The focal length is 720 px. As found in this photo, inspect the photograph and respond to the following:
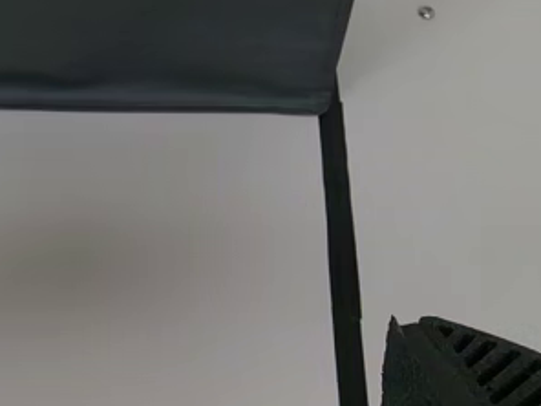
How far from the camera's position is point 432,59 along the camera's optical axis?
594 mm

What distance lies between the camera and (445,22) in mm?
616

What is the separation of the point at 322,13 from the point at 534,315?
0.238 metres

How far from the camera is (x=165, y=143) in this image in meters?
0.524

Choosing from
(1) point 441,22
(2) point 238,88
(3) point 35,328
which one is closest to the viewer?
(3) point 35,328

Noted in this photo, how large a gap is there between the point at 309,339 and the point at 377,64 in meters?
0.237

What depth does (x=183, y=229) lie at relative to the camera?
1.603ft

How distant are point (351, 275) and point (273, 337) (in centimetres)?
7.0

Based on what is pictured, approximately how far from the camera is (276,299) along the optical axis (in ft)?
1.540

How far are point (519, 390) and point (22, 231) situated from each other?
0.430 metres

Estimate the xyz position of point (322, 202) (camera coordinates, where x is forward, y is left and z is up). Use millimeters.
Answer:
(513, -35, -1)

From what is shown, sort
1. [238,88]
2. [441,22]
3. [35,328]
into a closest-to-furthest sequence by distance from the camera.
[35,328]
[238,88]
[441,22]

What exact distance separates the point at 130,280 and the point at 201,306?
0.050 meters

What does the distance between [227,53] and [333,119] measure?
9.9 cm

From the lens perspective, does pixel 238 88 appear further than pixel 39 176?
Yes

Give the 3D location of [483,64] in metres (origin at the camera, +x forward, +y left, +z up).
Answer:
(0.595, -0.163, 0.105)

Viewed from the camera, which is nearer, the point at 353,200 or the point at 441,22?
the point at 353,200

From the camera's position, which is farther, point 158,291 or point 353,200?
point 353,200

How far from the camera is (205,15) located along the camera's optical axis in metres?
0.471

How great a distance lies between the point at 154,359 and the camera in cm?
43.7

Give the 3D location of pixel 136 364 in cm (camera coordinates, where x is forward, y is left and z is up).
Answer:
(43.4, 8.4, -10.0)

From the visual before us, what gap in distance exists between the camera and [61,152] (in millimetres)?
510

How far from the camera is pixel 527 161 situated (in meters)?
0.550
